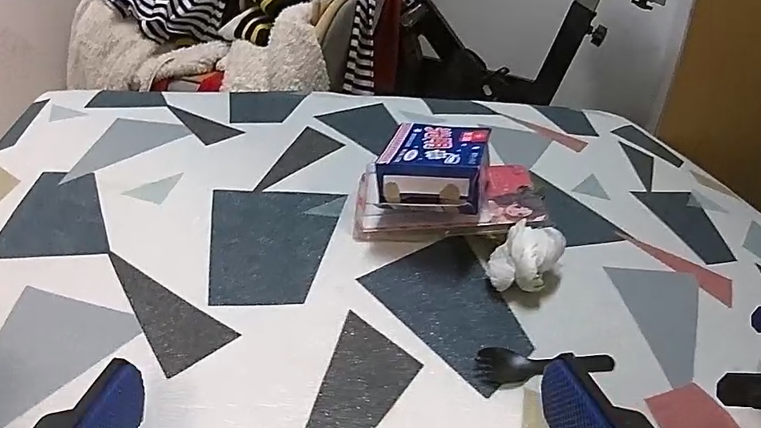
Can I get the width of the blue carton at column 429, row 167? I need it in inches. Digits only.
3.1

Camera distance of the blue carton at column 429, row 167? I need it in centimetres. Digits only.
35.0

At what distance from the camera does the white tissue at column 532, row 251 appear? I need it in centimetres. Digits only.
32.5

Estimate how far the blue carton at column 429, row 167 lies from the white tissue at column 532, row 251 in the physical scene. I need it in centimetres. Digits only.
9.4

